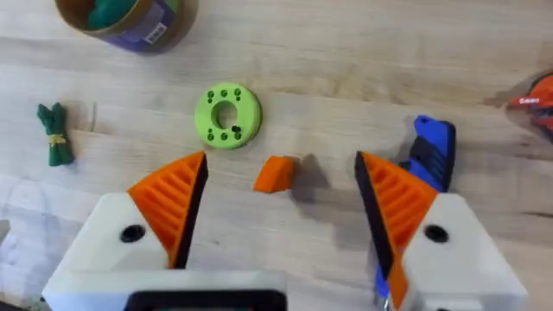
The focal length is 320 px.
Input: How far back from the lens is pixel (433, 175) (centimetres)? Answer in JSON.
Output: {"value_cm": 33.3}
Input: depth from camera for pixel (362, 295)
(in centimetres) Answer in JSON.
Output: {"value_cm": 37.7}
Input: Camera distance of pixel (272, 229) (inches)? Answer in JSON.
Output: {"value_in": 16.1}
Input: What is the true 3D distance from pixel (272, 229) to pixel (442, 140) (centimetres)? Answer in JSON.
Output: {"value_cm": 22.6}
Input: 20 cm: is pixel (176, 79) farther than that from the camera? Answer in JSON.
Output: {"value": true}
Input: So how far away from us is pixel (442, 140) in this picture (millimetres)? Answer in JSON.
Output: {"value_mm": 334}
